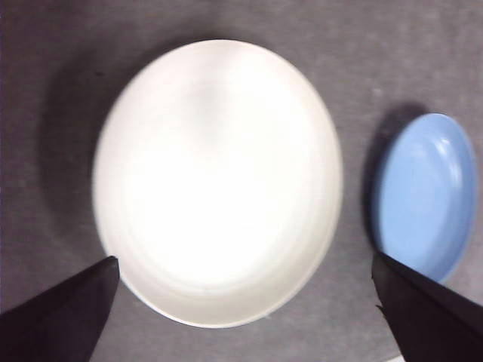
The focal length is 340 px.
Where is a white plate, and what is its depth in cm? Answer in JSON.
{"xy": [219, 169], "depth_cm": 26.4}
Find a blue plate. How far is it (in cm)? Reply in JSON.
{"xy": [425, 195], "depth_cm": 40.8}
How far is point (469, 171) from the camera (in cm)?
43.4
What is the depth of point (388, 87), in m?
0.371
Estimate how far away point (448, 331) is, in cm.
8.2
